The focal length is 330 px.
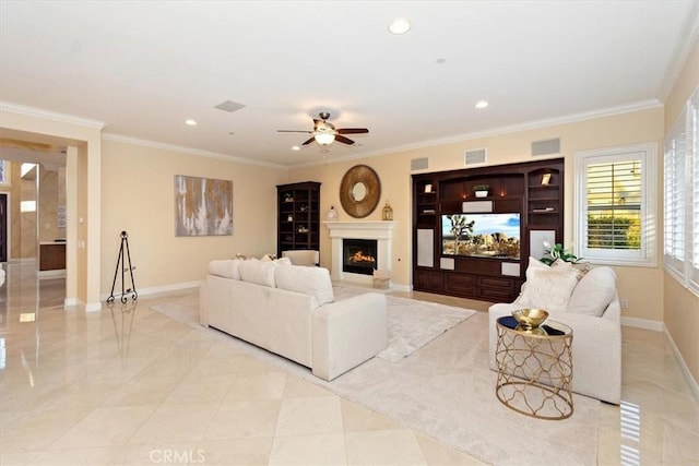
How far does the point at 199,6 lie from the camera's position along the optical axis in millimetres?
2406

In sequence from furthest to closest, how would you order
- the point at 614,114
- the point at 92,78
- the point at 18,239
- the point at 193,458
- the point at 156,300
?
1. the point at 18,239
2. the point at 156,300
3. the point at 614,114
4. the point at 92,78
5. the point at 193,458

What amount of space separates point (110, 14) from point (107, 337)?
131 inches

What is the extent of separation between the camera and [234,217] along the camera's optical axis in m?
7.72

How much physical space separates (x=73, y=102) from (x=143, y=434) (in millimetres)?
4229

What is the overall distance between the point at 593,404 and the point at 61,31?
5.04 metres

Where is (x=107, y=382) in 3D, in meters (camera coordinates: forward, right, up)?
(2.80, -2.03, -1.25)

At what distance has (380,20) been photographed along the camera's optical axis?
2.58 metres

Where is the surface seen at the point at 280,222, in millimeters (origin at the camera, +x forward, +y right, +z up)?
(8797, -1822, 287)

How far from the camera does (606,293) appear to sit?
107 inches

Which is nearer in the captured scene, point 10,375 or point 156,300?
point 10,375

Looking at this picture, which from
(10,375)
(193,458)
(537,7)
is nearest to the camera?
(193,458)

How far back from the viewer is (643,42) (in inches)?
114

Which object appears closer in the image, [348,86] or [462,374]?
[462,374]

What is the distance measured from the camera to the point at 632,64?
332 centimetres

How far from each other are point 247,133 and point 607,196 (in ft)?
18.2

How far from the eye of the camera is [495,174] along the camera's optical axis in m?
5.70

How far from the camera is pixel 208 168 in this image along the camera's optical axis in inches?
284

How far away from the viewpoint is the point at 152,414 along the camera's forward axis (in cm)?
235

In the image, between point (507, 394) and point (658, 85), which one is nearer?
point (507, 394)

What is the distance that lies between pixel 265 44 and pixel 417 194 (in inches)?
173

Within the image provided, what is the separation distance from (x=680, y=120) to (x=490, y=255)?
3.06m

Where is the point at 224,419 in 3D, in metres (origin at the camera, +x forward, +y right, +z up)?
(2.29, -0.85, -1.27)
